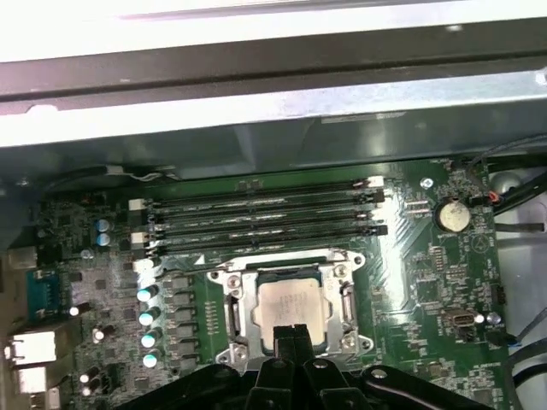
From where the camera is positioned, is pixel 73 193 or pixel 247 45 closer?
pixel 247 45

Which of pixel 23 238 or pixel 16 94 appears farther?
pixel 23 238

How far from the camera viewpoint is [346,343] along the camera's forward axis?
217 millimetres

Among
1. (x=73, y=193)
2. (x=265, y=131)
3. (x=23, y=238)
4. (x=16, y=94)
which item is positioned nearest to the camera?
(x=16, y=94)

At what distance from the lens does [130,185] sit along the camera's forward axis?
220 millimetres

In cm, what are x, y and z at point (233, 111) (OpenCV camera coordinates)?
(-0.8, -2.2, 7.6)

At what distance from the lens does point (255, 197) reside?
8.76 inches

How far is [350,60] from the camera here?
0.247 feet

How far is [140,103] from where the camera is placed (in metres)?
0.075

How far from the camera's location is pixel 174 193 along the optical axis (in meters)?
0.222

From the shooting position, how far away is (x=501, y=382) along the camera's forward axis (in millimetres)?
224

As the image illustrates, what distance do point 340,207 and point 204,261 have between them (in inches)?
3.77

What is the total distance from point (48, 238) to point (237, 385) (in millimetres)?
178

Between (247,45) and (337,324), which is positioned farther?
(337,324)

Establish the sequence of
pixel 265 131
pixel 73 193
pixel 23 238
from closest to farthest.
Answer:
pixel 265 131 → pixel 23 238 → pixel 73 193

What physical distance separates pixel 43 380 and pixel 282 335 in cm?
14.9

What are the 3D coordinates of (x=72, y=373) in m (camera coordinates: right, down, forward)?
(-0.128, 0.106, 0.216)

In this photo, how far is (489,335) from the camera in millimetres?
223

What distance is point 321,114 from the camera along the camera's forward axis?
0.076m

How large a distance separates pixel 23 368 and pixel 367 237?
0.719ft

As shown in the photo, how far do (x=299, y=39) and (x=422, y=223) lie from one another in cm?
18.4

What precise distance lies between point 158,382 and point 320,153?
178 mm

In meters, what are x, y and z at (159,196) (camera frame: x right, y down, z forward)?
(-0.074, -0.008, 0.222)
